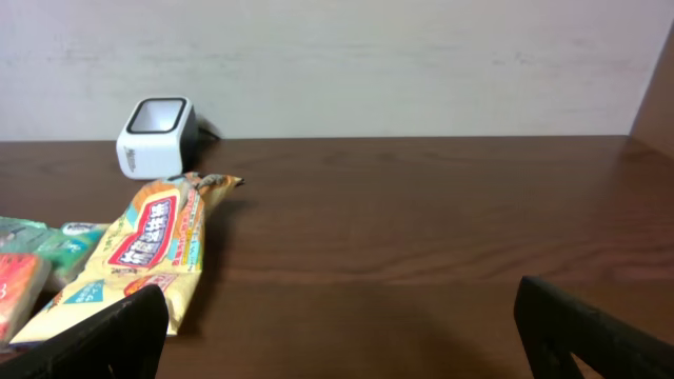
**How far away along the pointing direction is the snack bag at (149, 253) from the gripper fingertips?**
182mm.

**For alignment with the snack bag at (149, 253), what lateral step should the arm take?**
168mm to the left.

